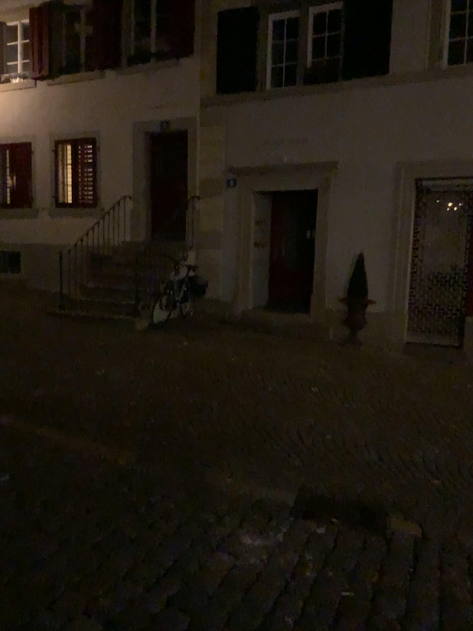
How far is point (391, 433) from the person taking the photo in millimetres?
4598

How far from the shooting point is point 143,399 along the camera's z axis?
16.3ft

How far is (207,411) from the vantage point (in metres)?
4.78

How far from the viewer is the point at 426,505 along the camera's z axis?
3.36 m

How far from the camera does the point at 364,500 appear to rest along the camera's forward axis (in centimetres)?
334

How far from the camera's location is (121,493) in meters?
3.07

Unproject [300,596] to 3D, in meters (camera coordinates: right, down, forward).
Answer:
(0.28, 1.25, 2.27)

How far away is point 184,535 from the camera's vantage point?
8.84ft

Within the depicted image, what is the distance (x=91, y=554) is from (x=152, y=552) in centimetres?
28

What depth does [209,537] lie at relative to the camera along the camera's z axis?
269cm

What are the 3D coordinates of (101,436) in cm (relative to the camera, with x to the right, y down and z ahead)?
(-102, 96, 396)

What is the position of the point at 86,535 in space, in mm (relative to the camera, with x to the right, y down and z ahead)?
(-731, 1107, 2566)

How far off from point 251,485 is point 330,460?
2.71ft

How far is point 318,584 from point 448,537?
3.36 feet

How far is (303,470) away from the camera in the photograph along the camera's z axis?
3701 mm
